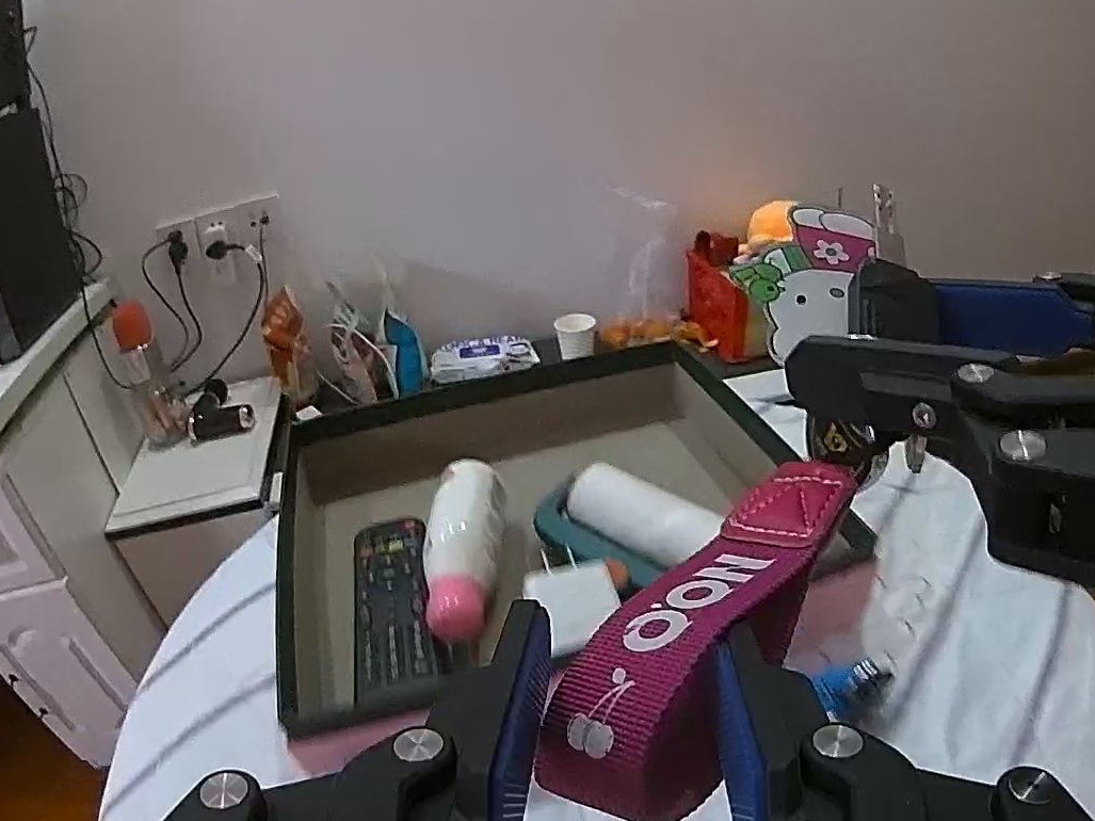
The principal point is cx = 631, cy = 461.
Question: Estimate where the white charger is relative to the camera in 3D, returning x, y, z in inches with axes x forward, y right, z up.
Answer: (11.2, -0.8, -2.6)

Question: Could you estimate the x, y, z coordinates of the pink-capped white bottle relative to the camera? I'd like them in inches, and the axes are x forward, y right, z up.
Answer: (12.5, -3.1, -1.9)

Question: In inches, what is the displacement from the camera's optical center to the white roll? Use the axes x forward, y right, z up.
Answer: (13.5, 0.4, -1.3)

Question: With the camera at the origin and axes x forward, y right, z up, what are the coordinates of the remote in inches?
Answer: (12.4, -4.6, -3.3)

